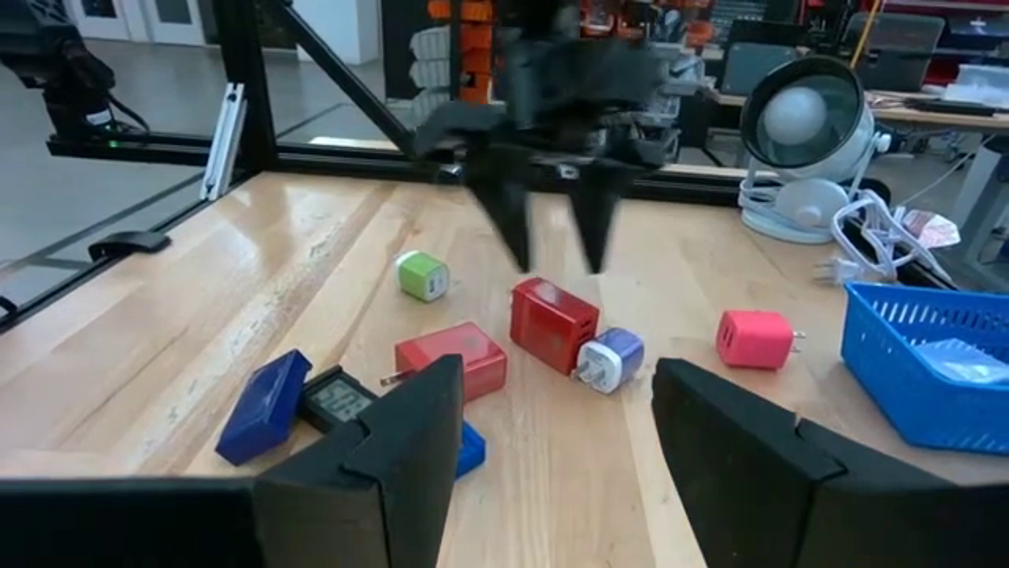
Someone directly behind the camera, looking where it looks, wants to face the blue bin at pixel (948, 415). Should they turn left or right? Answer in JSON.
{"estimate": "right"}

Suppose a sheet of paper hides the photo's right half. Would most of the blue bin at pixel (948, 415) be hidden? Answer in JSON.
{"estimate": "yes"}

